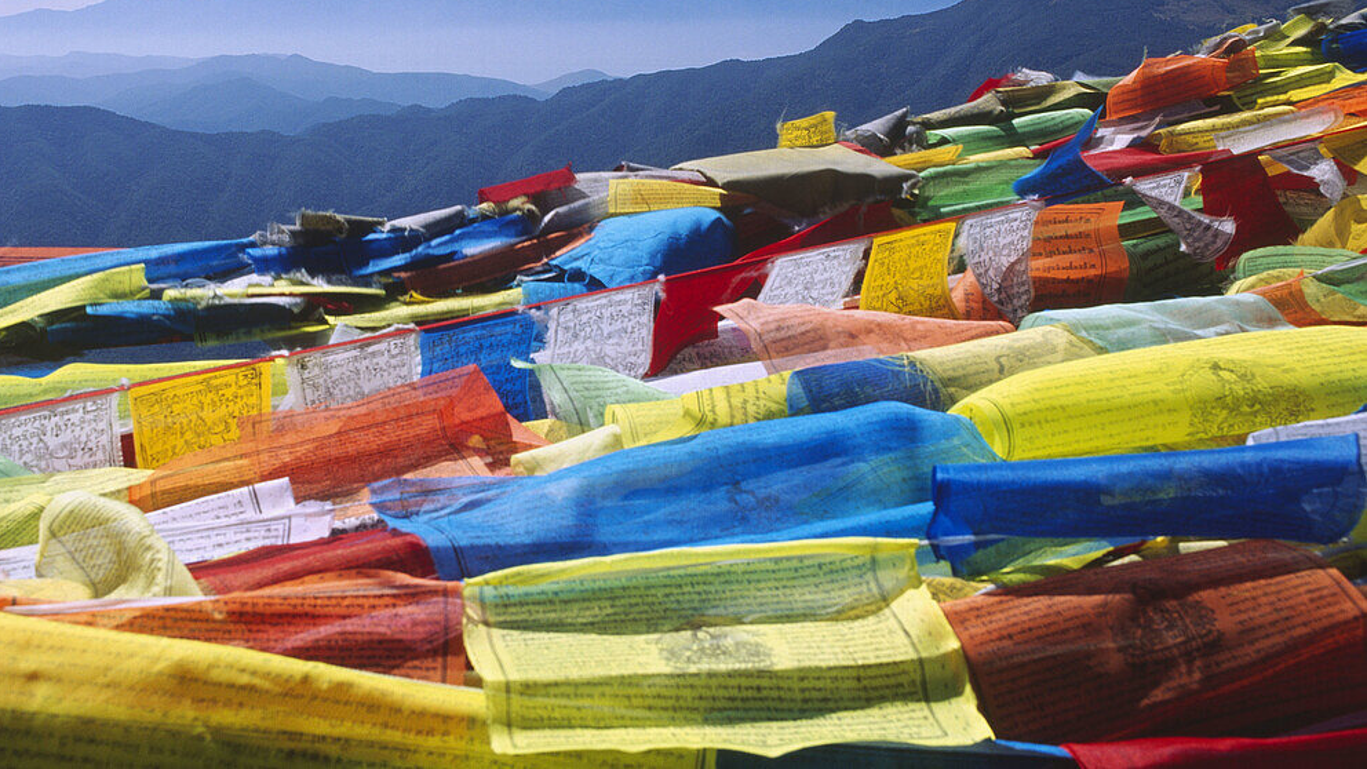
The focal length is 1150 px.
What is the true 3D distance from the weathered yellow fabric at (x=721, y=652) to the thin fabric cloth at (x=695, y=494)? Report lengths in centimeters.
23.9
For this image, determine the depth of the weathered yellow fabric at (x=721, y=652). Report lengths in centimeters.
93.3
Need depth of the thin fabric cloth at (x=695, y=494) from the camera. Report lengths in centimeters.
115.7
